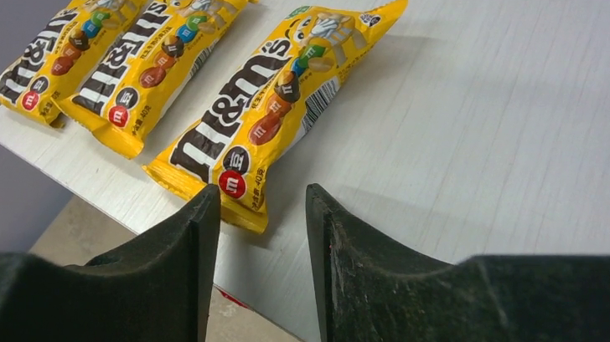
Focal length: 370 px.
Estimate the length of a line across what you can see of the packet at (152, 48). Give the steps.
Real span ≈ 4.5 cm
Edges: (129, 29), (190, 78)
Span in the image = √((190 - 129)² + (78 - 29)²) = 78 px
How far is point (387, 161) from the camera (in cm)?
15.3
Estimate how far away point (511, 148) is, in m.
0.142
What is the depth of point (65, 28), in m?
0.231
